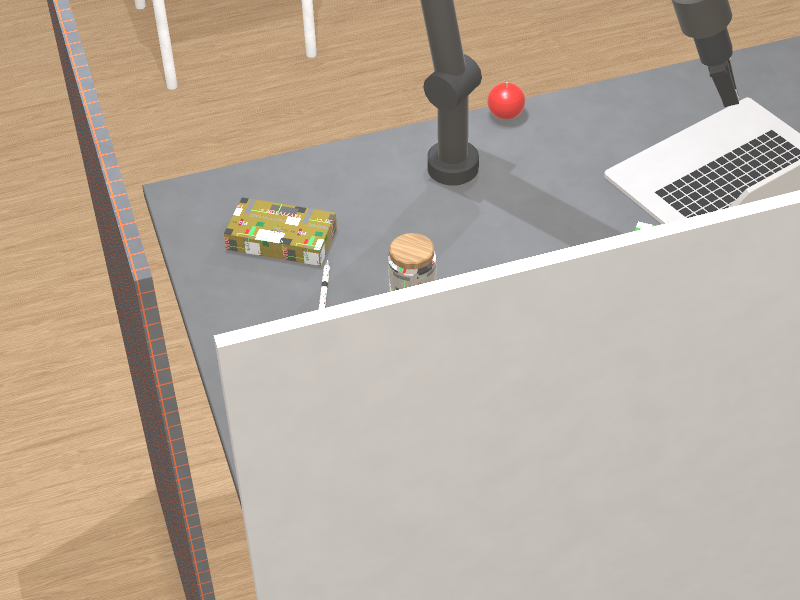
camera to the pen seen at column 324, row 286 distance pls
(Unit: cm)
247

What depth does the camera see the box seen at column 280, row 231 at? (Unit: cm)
252

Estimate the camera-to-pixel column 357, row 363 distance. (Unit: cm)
191

